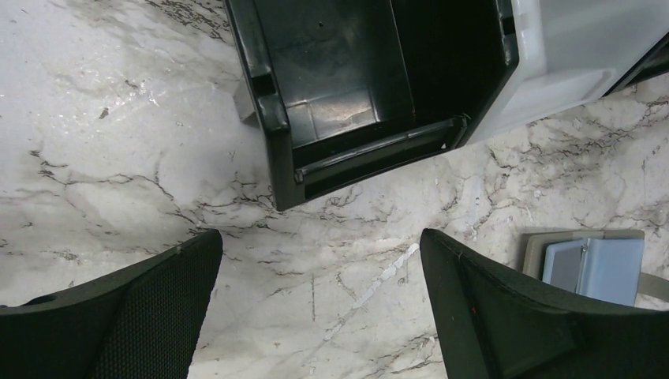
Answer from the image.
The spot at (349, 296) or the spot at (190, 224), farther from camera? The spot at (349, 296), it's more distant.
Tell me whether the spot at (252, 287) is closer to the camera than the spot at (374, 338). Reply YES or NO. YES
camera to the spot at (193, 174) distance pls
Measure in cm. About 18.8 cm from the camera.
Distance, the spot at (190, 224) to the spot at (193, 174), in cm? That's roughly 2.8 cm.
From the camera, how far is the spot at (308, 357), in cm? 22.7 cm, roughly.
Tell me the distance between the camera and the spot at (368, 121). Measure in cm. I'd estimate 21.4 cm.
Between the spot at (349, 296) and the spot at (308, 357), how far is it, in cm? 4.8 cm
